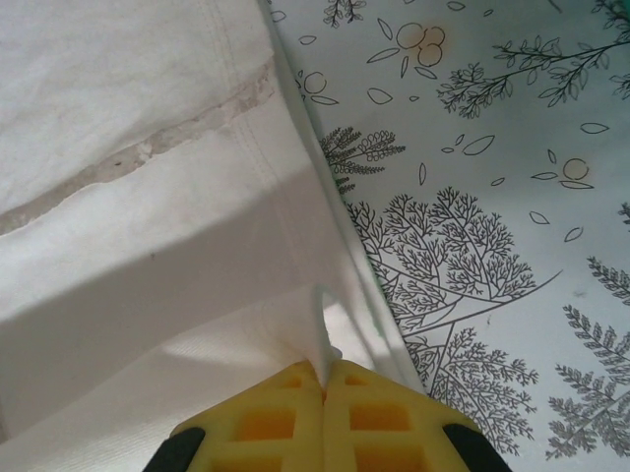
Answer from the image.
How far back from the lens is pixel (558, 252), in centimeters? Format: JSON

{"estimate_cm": 13.0}

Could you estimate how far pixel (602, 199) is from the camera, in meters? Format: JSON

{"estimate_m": 0.126}

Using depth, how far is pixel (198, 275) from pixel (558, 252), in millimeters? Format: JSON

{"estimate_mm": 132}

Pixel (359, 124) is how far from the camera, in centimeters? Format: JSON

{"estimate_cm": 13.9}

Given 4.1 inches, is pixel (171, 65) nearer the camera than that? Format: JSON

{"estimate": false}

